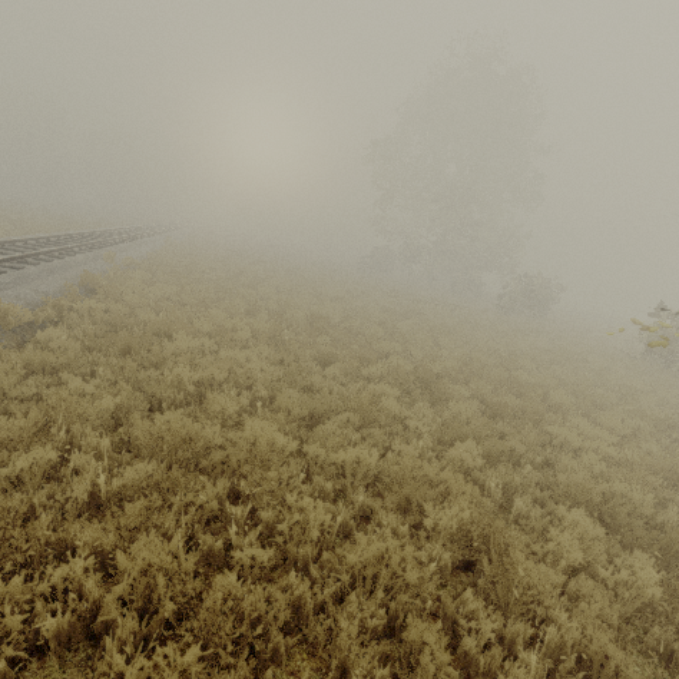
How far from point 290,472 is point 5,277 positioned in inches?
388

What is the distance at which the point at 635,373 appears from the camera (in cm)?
1702

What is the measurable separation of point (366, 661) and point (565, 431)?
22.0 feet

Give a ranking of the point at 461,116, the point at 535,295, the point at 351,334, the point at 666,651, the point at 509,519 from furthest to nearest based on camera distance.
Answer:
the point at 461,116, the point at 535,295, the point at 351,334, the point at 509,519, the point at 666,651

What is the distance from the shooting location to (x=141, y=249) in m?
23.8

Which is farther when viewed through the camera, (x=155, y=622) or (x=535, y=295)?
(x=535, y=295)

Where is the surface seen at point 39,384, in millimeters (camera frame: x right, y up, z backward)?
(-4456, -676, -6548)

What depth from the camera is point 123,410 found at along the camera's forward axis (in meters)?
6.26

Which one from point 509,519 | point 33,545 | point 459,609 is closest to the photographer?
point 33,545

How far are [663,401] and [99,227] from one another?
1338 inches

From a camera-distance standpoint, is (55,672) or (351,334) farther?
(351,334)

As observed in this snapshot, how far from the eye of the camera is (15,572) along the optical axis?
3.54 m

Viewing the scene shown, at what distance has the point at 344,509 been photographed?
509 cm

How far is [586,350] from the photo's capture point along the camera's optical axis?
68.4 feet

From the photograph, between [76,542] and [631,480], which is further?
[631,480]

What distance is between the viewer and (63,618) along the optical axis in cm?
308

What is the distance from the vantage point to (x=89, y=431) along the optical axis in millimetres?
5156

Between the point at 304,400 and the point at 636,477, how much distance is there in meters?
5.19

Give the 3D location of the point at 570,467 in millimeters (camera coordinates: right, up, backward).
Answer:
(3600, -2022, -7296)

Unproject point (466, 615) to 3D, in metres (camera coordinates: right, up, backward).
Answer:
(1.12, -2.47, -4.06)
